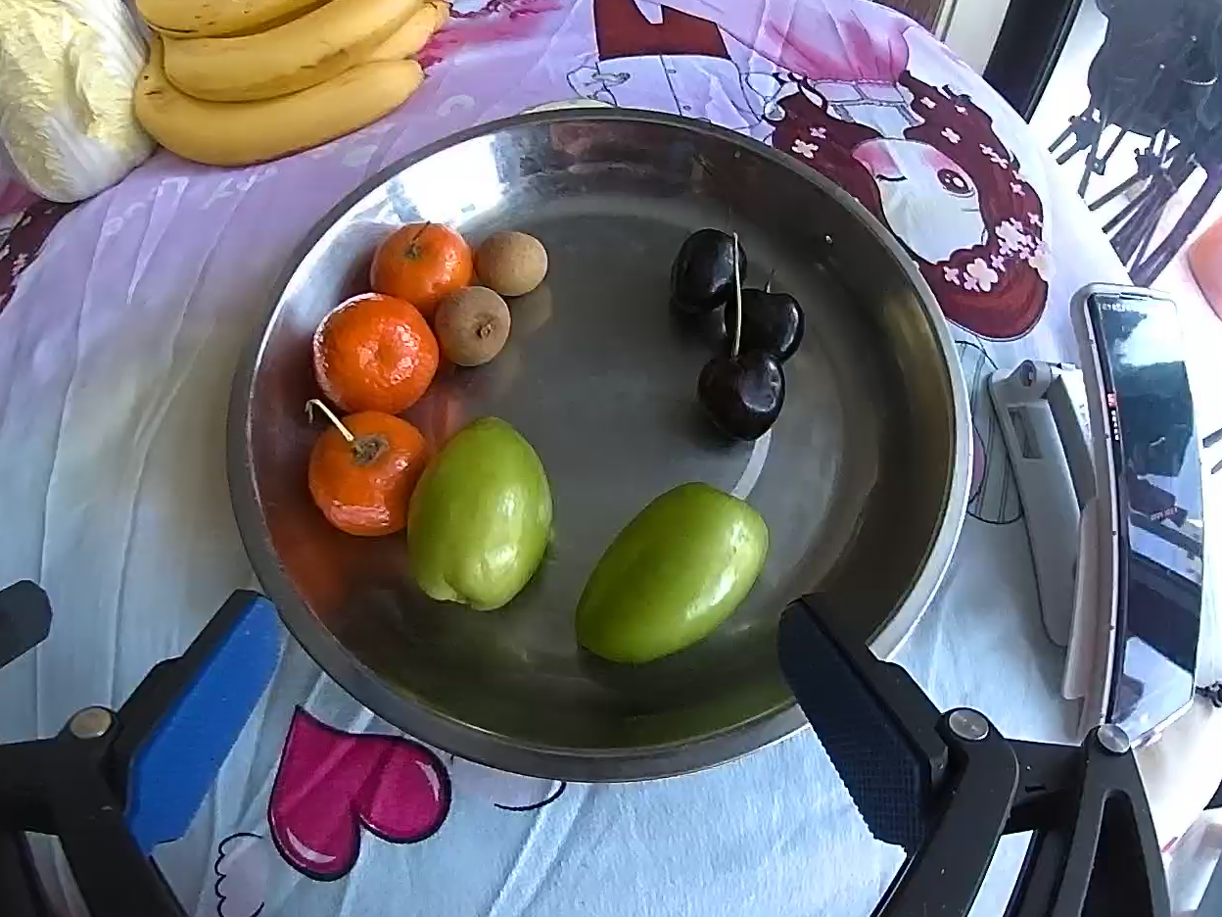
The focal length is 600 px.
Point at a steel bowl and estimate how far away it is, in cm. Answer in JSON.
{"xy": [857, 481], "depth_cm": 17.3}
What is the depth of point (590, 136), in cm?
22.7
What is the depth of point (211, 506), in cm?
18.9
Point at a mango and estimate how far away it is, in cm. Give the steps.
Location: (683, 565)
Edges: (602, 658), (738, 499)
Apparent size = √((738 - 602)² + (658 - 499)²) = 209 px
Actual size ≈ 5.3 cm
Distance = focal length · actual size / apparent size = 600 · 5.3 / 209 = 15.2 cm
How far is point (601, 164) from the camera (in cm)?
23.2
